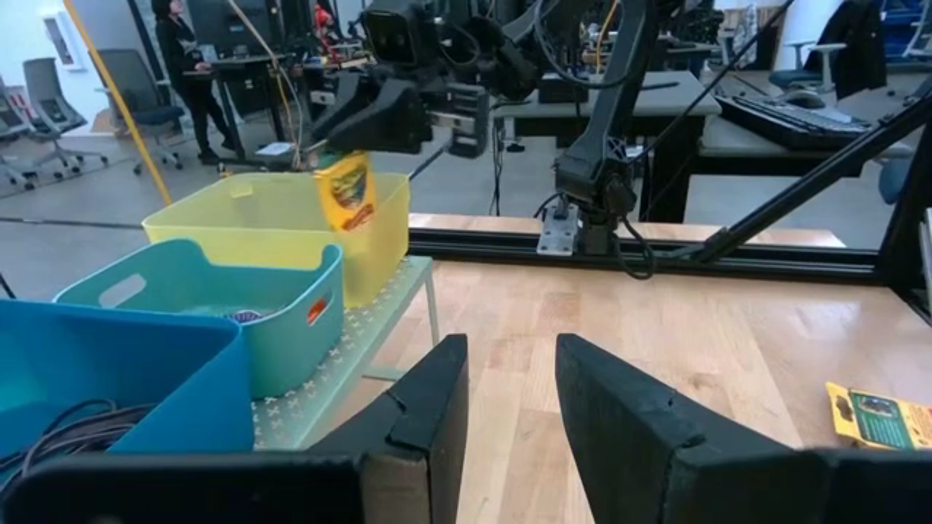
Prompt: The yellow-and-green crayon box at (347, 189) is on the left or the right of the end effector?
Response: Left.

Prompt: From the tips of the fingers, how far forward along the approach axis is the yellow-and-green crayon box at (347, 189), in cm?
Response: 24.8 cm.

